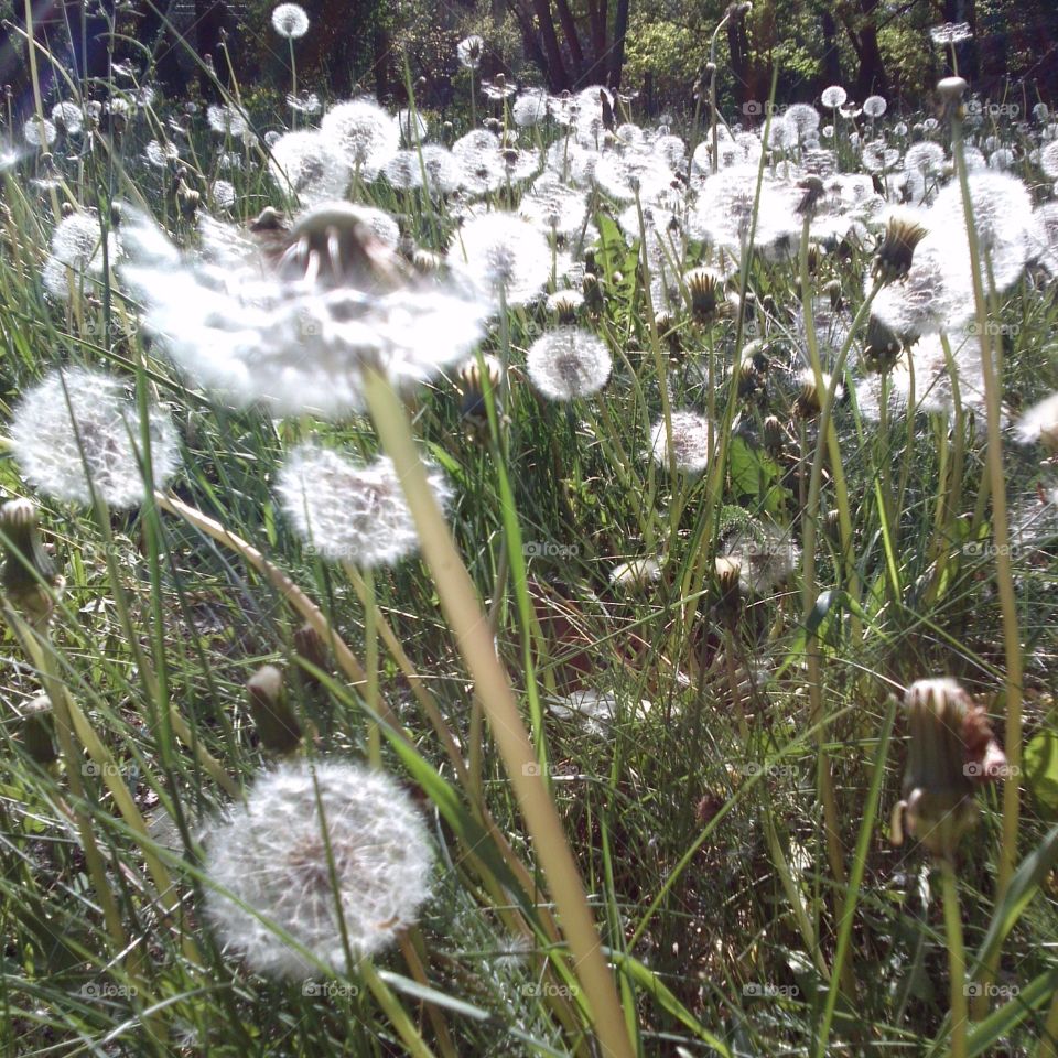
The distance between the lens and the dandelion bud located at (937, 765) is 8.5 inches.
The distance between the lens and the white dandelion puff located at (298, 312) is 7.7 inches.
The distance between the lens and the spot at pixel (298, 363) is 7.8 inches.
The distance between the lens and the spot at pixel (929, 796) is 8.5 inches.
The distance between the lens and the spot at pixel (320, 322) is 7.6 inches.
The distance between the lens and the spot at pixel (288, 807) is 9.0 inches.
